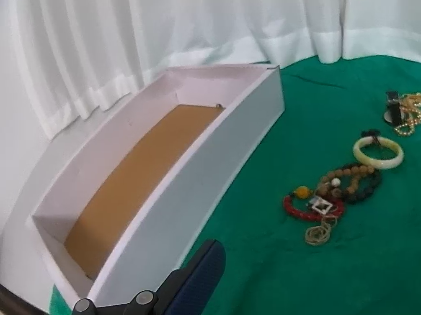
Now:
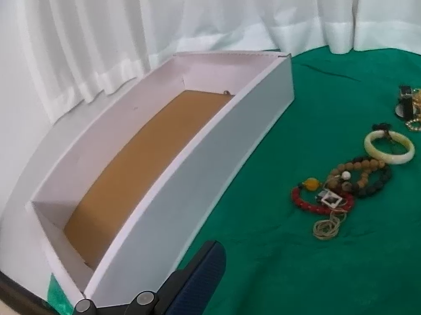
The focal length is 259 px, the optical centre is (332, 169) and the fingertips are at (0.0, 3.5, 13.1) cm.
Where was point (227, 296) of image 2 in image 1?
[223, 302]
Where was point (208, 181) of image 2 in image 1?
[203, 191]
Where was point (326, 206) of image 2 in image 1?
[318, 213]
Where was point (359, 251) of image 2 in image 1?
[350, 255]
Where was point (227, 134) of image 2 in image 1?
[220, 145]
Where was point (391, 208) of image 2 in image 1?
[381, 212]
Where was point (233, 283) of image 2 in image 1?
[229, 289]
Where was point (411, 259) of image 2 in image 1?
[403, 261]
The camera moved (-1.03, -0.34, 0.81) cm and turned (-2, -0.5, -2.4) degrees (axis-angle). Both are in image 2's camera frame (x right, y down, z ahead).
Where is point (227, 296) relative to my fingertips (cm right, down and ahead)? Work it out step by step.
Same point in image 1: (223, 302)
Lens distortion: too large to triangulate
Estimated depth: about 23.6 cm
Right of the camera: about -11.2 cm
Down from the camera: about 13.5 cm
Offset = (right, down, depth) - fingertips = (-11.2, 13.5, 23.6) - (0.0, 3.5, 13.1) = (-11.2, 10.0, 10.5) cm
Would closing now pinch that exact spot? no
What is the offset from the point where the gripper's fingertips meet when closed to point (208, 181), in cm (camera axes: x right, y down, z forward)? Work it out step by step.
Same point in image 1: (203, 191)
Lens distortion: too large to triangulate
Estimated depth: about 30.3 cm
Right of the camera: about -15.8 cm
Down from the camera: about 1.5 cm
Offset = (right, down, depth) - fingertips = (-15.8, 1.5, 30.3) - (0.0, 3.5, 13.1) = (-15.8, -2.0, 17.2) cm
Would closing now pinch that exact spot? no
